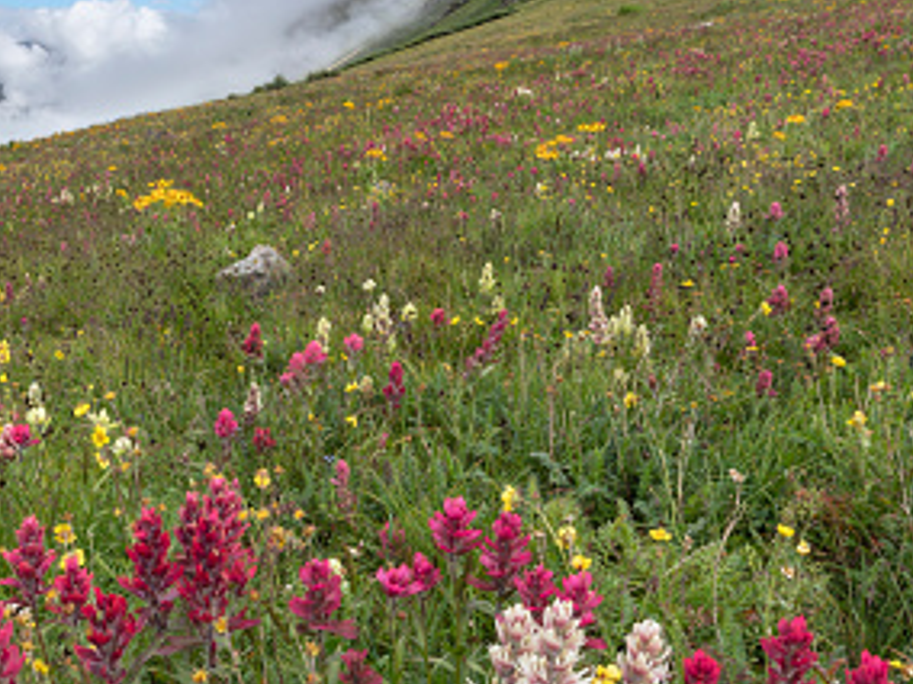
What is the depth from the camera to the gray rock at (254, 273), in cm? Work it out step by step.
Edge pixels: (225, 284), (277, 249)
Physical size parallel to the image plane ≈ 27.9 cm
Size in the image = √((277 - 225)² + (284 - 249)²) = 63 px
Focal length ≈ 1100 px
Depth = focal length × physical size / size in the image = 1100 × 27.9 / 63 = 487.1 cm
